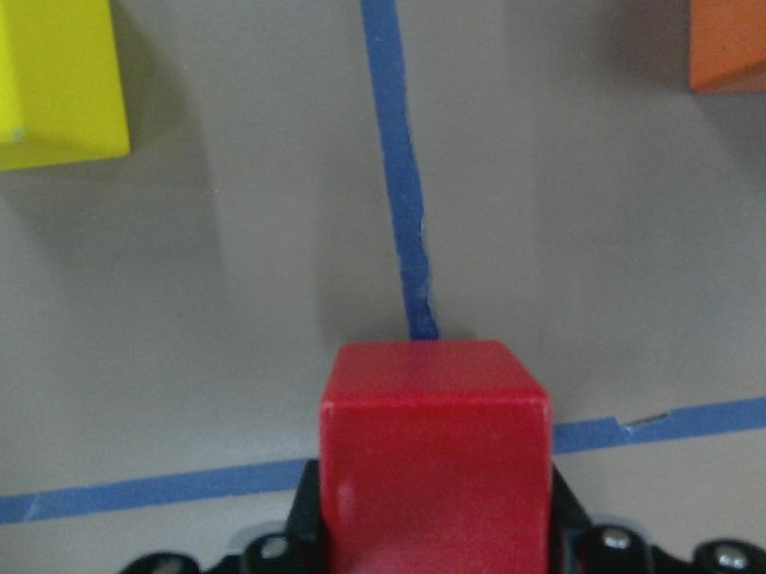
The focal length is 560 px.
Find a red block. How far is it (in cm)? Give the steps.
Position in the image: (435, 460)
Edges: (321, 457), (549, 457)
Size in pixels = 549 - 321 = 228 px
True size ≈ 4.9 cm
Depth = focal length · true size / size in pixels = 560 · 4.9 / 228 = 12.0 cm
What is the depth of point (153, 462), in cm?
18.2
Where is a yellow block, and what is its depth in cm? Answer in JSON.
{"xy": [62, 107], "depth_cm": 12.9}
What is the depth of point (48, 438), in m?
0.182
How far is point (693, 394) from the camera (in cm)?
16.9
